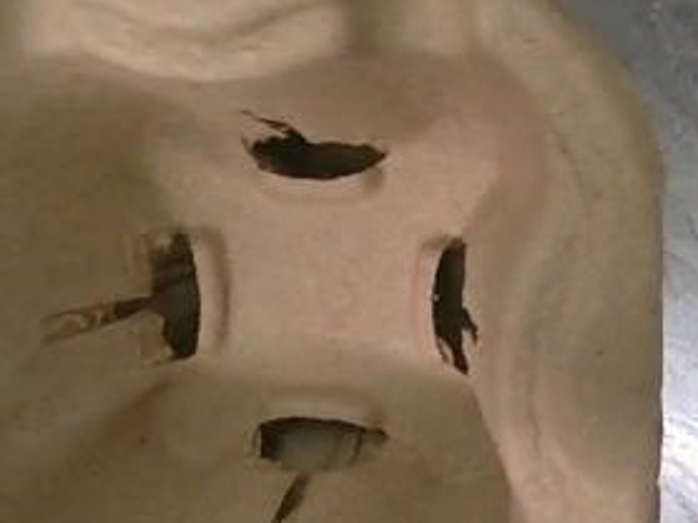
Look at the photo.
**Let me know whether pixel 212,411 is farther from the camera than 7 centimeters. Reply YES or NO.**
YES

